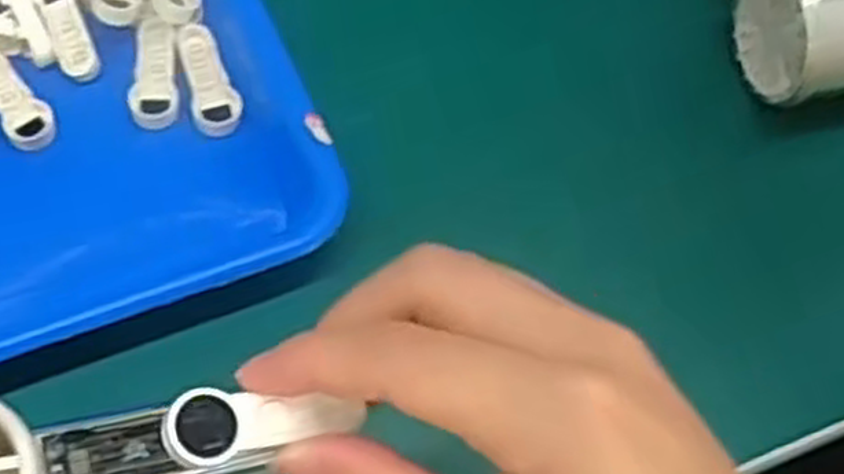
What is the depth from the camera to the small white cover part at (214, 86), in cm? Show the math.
Edges: (197, 22), (221, 136)
True size across the view ~ 4.7 cm
Apparent size = sqrt((221 - 197)**2 + (136 - 22)**2) = 116 px
Focal length ~ 1080 px
Distance from the camera = focal length * true size / apparent size = 1080 * 4.7 / 116 = 43.8 cm
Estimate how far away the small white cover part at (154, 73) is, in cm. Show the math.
Edges: (154, 17), (154, 130)
True size across the view ~ 4.6 cm
Apparent size = 130 - 17 = 113 px
Distance from the camera = focal length * true size / apparent size = 1080 * 4.6 / 113 = 44.0 cm
